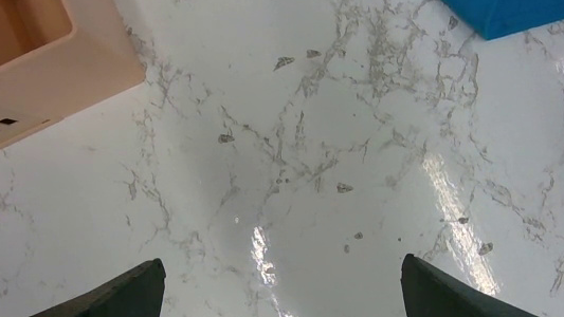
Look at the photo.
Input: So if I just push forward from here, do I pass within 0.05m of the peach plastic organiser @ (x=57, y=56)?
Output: no
